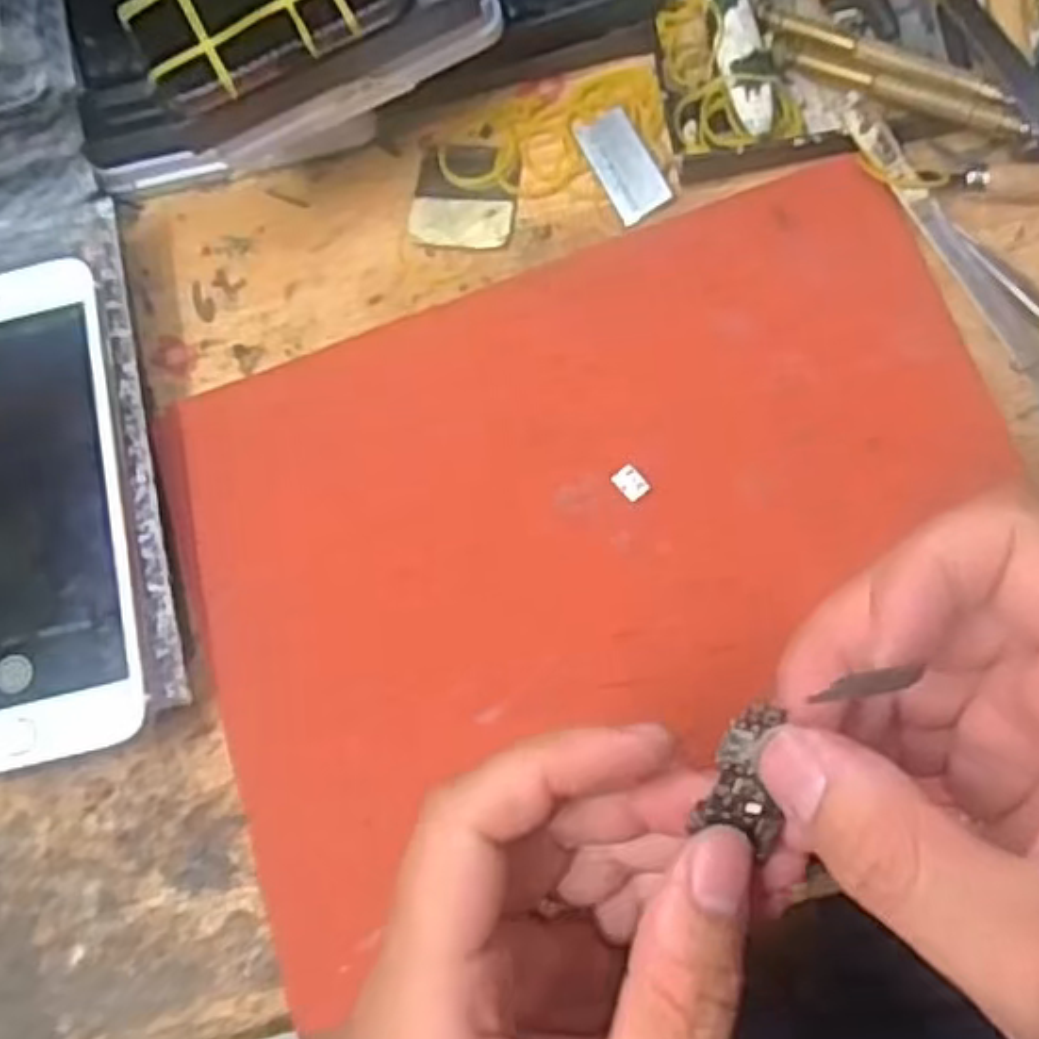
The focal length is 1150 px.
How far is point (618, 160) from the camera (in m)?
0.391
